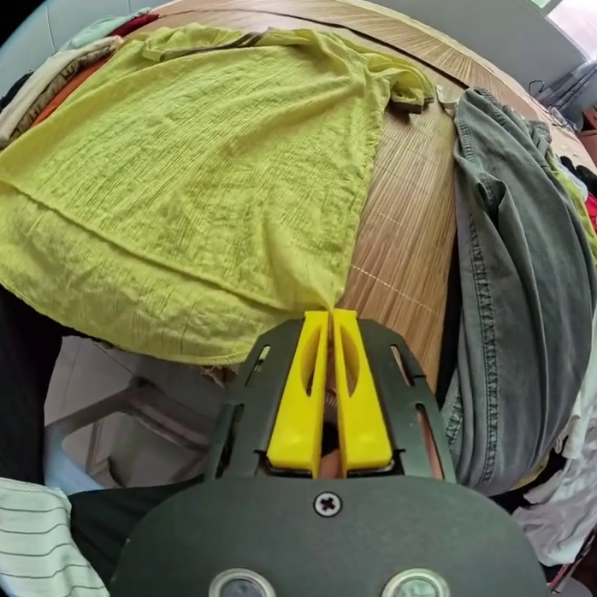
Input: Along the viewing direction, how far away is pixel (456, 215), in cm?
Output: Around 23.8 centimeters.
Input: I'd like the distance from the camera to pixel (478, 502). (in cm)
Output: 3.2 centimeters, roughly.
Input: Camera distance of pixel (154, 472), in cm?
Output: Its depth is about 56.8 centimeters.
Input: How far into the scene is pixel (497, 274), counting from the camera, in cm?
Output: That's 17.2 centimeters.
Input: Which would the camera see as farther away: pixel (440, 350) or pixel (403, 443)?
Output: That's pixel (440, 350).
